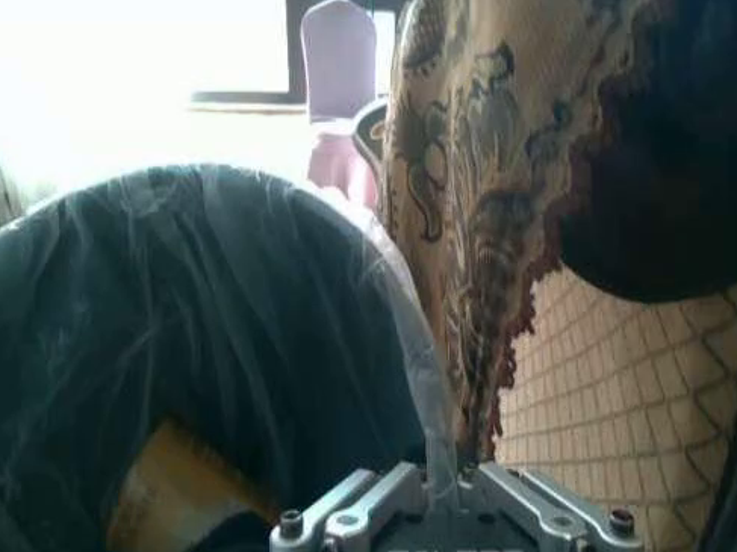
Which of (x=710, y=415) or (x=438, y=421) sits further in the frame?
(x=710, y=415)

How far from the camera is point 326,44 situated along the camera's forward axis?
100.53 inches

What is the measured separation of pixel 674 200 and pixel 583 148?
0.279 ft

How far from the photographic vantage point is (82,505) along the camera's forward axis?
22.5 centimetres

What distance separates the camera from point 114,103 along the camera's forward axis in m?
2.630

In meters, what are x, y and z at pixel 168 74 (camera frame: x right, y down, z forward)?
(-1.093, -0.831, 2.854)

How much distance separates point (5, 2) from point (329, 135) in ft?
5.560

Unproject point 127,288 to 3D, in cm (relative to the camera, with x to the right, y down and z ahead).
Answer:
(-10.6, 0.4, 22.8)

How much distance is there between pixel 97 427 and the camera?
22.9 centimetres

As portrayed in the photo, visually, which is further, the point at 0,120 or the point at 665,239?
the point at 0,120

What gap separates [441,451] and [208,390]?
117 mm

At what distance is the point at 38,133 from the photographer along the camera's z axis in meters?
2.716

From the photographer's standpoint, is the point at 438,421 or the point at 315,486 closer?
the point at 438,421

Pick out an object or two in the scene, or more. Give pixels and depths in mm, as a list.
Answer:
- orange-yellow bottle [174,505]: 218 mm
- bin [152,334]: 233 mm

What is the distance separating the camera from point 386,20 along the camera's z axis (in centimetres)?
266.1

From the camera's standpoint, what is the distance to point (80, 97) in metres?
2.645

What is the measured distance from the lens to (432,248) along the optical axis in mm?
325

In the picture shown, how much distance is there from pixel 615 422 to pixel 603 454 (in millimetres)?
28
